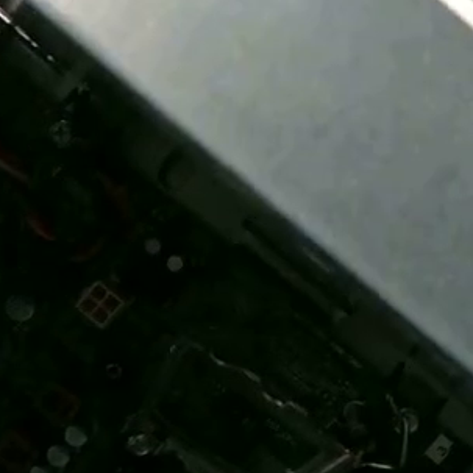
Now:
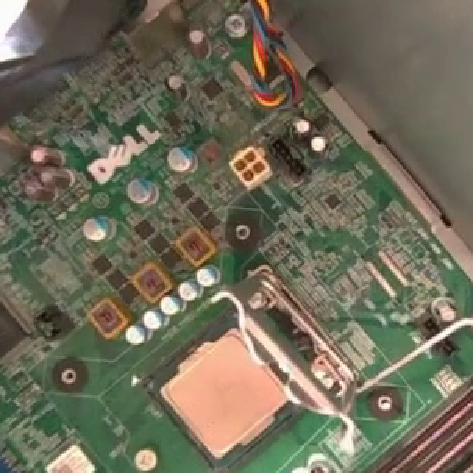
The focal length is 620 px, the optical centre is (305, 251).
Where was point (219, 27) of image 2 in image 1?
[41, 141]
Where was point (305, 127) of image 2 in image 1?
[156, 247]
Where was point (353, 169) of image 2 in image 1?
[227, 276]
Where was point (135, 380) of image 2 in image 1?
out of view
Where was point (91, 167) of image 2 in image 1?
out of view
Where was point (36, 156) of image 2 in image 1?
out of view
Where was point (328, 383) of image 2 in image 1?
out of view
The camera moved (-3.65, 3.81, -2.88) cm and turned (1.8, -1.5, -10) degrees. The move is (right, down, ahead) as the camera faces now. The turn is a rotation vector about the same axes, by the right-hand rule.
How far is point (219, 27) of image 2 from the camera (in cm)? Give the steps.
Match in image 1: (41, 141)
Lens distortion: small
Without the rotation = (41, 141) rotated by (-1.8, 1.5, 10) degrees = (82, 120)
Disparity in x = 82 - 219 = -137 px
Pixels from centre = 82 - 305 = -223 px
Depth = (focal length * move right - pixels from centre * move ahead) / disparity = (620 * (-3.65) - (-223) * (-2.88)) / (-137) = (-2263 - 642.24) / (-137) = -2905.24 / (-137) = 21.2 cm
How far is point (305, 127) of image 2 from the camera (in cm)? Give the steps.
Match in image 1: (156, 247)
Lens distortion: small
Without the rotation = (156, 247) rotated by (-1.8, 1.5, 10) degrees = (174, 242)
Disparity in x = 174 - 305 = -131 px
Pixels from centre = 174 - 305 = -131 px
Depth = (focal length * move right - pixels from centre * move ahead) / disparity = (620 * (-3.65) - (-131) * (-2.88)) / (-131) = (-2263 - 377.28) / (-131) = -2640.28 / (-131) = 20.2 cm
